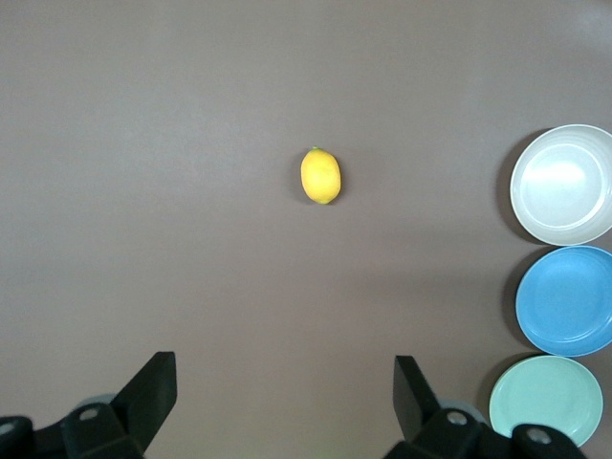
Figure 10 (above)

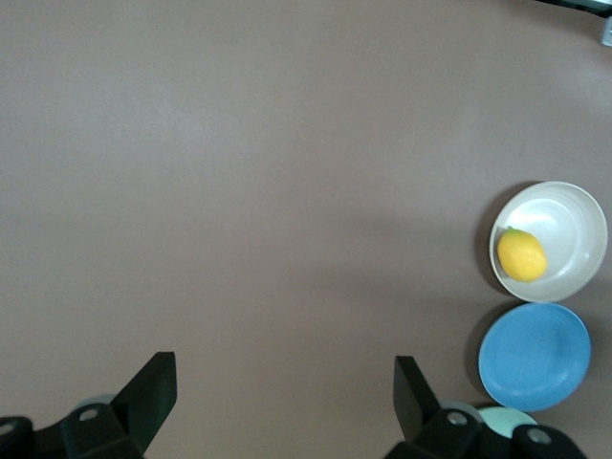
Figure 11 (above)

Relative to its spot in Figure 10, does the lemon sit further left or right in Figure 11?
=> Right.
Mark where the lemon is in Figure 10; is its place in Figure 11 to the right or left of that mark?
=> Right.
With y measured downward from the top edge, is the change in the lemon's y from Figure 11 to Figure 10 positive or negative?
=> Negative.
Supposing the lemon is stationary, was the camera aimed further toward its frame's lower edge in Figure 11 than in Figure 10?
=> No.
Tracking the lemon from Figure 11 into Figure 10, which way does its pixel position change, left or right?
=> Left.
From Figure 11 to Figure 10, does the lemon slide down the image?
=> No.
